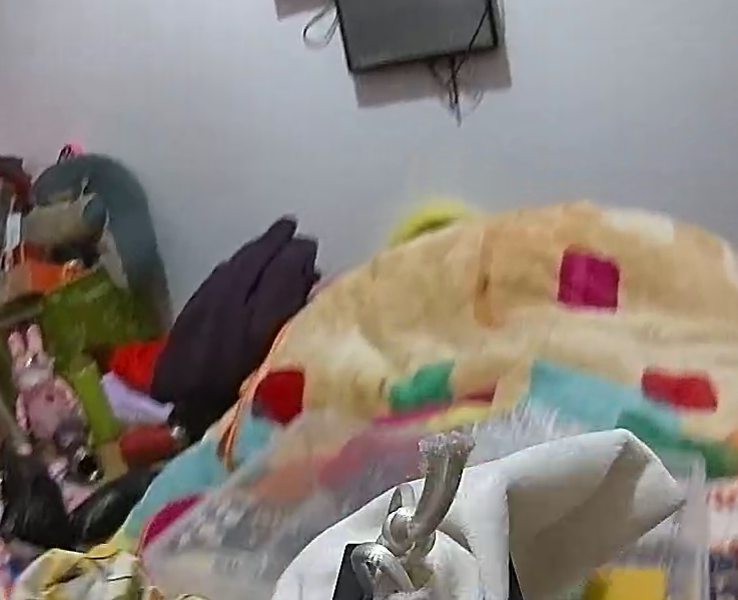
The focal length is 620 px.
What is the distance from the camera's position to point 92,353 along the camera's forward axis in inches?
59.68

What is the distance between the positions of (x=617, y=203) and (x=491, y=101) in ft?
1.41

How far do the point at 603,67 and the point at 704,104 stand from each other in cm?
28.1

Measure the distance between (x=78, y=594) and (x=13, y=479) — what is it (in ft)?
2.49

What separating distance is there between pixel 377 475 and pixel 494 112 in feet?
4.44

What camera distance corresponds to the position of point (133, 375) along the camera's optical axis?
1.26 metres

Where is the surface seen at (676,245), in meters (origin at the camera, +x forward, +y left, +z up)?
(0.835, -0.447, 0.095)

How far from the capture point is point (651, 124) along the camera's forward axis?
145.8 centimetres

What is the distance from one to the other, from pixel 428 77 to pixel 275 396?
3.542ft

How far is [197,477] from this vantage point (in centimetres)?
74.1

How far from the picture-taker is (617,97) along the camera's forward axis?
1.46 m

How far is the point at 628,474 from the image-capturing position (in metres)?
0.14

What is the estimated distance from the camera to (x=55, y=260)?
182.4 cm

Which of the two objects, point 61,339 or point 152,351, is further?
point 61,339

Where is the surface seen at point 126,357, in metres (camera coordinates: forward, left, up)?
(1.317, 0.545, -0.111)

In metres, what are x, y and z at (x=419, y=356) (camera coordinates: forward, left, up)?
(0.823, -0.066, -0.074)

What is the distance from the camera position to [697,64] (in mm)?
1365

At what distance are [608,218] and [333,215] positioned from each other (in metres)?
1.03

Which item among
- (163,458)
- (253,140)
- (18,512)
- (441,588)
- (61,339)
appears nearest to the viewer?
(441,588)

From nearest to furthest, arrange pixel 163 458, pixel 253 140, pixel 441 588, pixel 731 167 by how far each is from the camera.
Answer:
1. pixel 441 588
2. pixel 163 458
3. pixel 731 167
4. pixel 253 140

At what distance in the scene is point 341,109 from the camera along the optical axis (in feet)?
5.50

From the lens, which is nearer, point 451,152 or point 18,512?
point 18,512

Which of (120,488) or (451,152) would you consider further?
(451,152)
